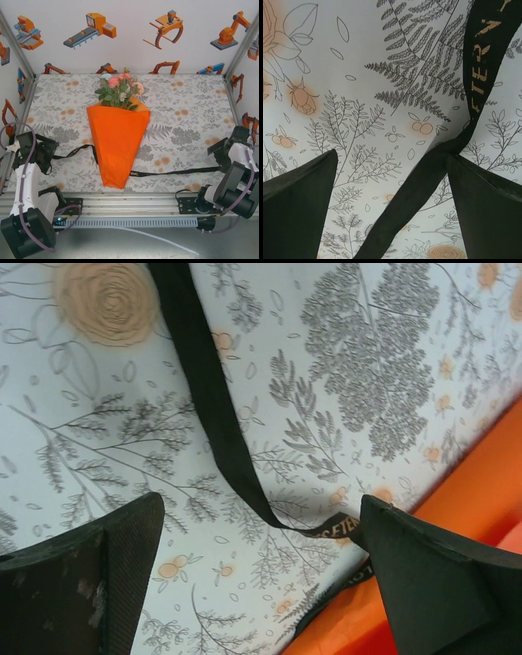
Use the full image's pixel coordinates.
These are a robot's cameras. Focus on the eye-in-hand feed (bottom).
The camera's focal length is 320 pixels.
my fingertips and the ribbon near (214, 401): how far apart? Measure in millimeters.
61 mm

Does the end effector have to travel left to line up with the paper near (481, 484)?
no

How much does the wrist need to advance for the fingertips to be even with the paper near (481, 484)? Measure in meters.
0.083 m

